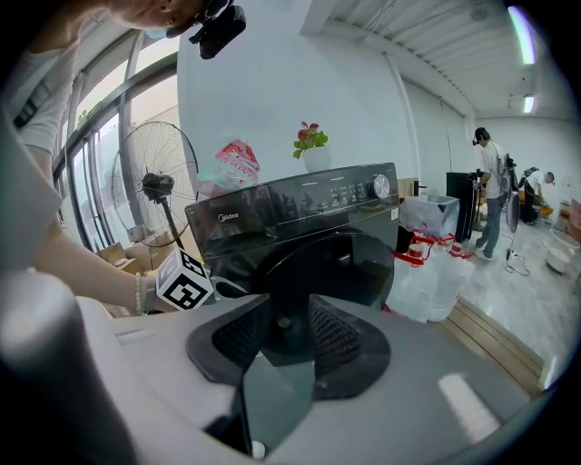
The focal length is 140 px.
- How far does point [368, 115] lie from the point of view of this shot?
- ~93.4 centimetres
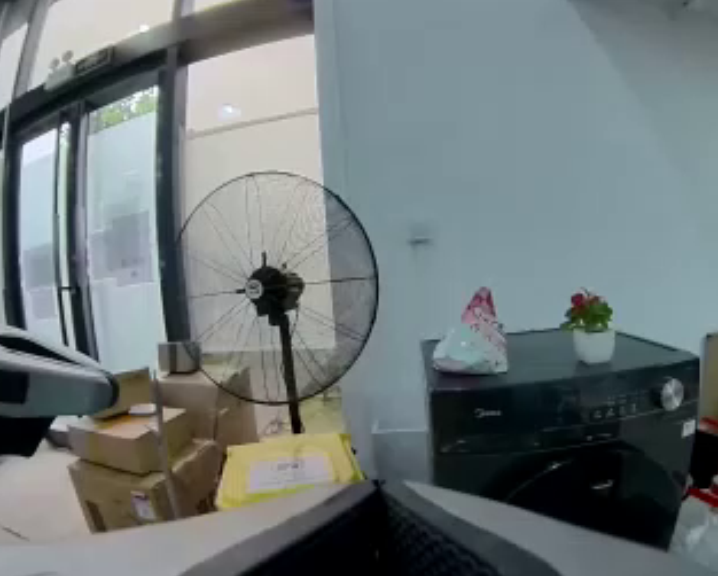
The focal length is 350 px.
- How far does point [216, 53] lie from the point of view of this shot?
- ~178.5 centimetres
